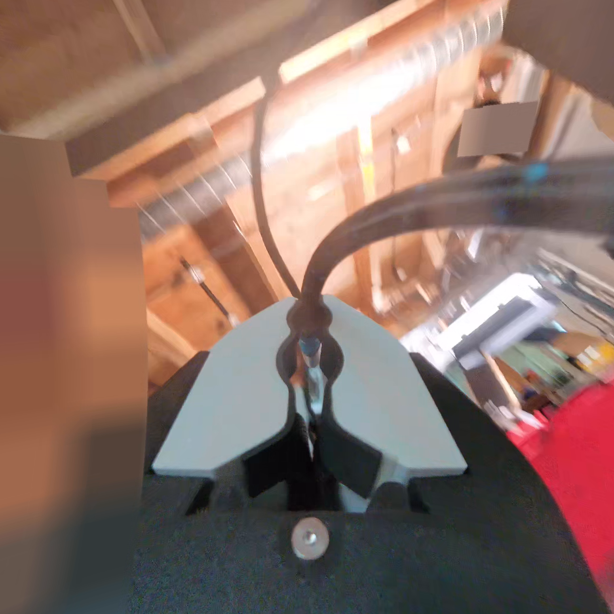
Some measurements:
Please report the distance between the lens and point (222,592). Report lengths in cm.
4.3 cm

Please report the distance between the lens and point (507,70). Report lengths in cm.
304.4 cm

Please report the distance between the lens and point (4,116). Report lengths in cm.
181.7 cm

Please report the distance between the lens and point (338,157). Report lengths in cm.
319.6 cm

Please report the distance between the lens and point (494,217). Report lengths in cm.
5.7 cm

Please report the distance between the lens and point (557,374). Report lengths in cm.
480.5 cm

